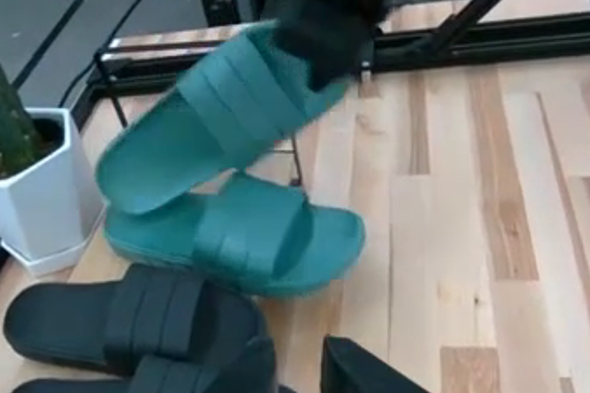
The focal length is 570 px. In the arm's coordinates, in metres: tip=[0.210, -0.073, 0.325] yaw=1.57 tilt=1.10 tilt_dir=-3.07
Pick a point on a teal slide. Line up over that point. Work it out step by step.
Teal slide: at (219, 102)
Going straight down, the gripper lands: below the picture
Error right in the picture ≈ -0.055 m
Error up in the picture ≈ 0.331 m
Picture right, in the arm's axes = (cos(yaw), sin(yaw)) = (cos(1.57), sin(1.57)) = (0.001, 1.000)
Picture up, in the arm's axes = (-sin(yaw), cos(yaw)) = (-1.000, 0.001)
Move = error right * picture right + error up * picture up = -0.055 * (0.001, 1.000) + 0.331 * (-1.000, 0.001) = (-0.331, -0.055) m
New position = tip + move = (0.210, -0.073) + (-0.331, -0.055) = (-0.121, -0.128) m
Length of the move = sqrt((-0.331)^2 + (-0.055)^2) = 0.336 m
Lined up before moving (within 0.02 m)? 0.336 >= 0.02, so no
